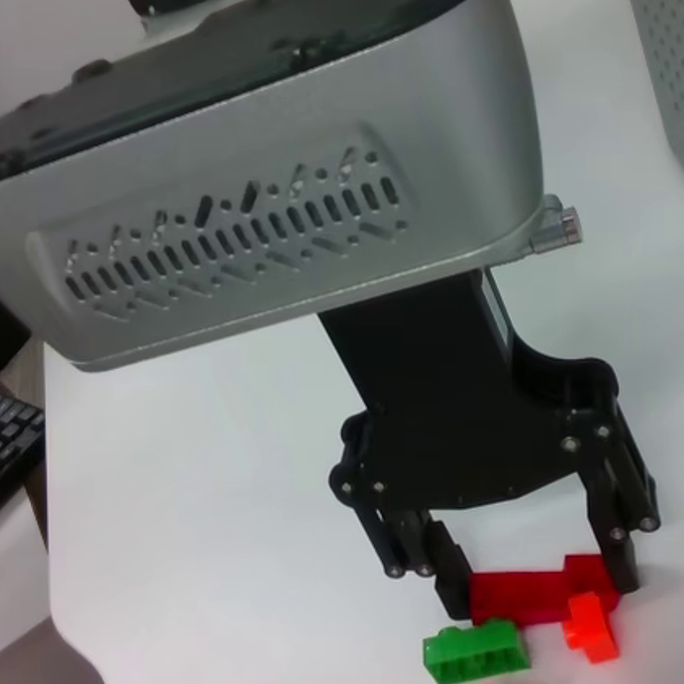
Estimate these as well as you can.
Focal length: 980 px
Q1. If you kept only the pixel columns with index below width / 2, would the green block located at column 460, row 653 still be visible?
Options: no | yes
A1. no

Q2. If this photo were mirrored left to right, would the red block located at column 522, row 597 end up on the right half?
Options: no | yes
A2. no

